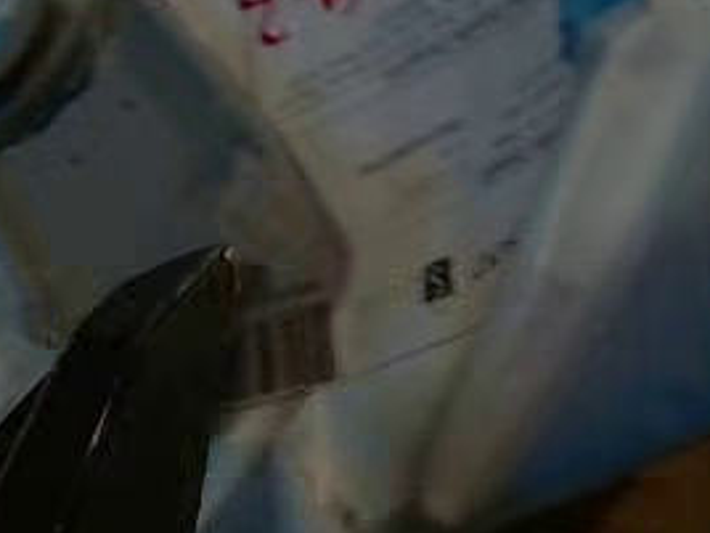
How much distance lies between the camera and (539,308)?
10.2cm

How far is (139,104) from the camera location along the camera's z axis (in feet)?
0.50

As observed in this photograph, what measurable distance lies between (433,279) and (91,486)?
0.06m

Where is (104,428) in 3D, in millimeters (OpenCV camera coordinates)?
(-17, 11, 81)

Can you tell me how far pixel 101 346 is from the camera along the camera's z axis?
9.0 centimetres

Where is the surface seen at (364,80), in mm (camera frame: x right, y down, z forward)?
(1, -23, 135)

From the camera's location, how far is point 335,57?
13.8 centimetres

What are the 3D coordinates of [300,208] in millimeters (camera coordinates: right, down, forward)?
(-6, -8, 136)

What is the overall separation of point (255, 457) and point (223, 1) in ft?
0.20

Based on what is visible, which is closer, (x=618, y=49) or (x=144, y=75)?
(x=618, y=49)

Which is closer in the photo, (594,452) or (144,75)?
(594,452)

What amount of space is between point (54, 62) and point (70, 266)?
3.1cm

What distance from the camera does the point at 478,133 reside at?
12.6cm

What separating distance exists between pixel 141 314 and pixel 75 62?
0.07 meters

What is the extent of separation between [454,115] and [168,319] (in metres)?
0.05

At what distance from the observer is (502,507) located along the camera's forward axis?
10.9 centimetres

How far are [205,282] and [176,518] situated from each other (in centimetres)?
2.1

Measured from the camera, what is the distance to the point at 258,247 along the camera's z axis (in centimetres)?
13.7

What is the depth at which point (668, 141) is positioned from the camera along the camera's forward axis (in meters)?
0.10

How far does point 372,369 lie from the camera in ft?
0.41
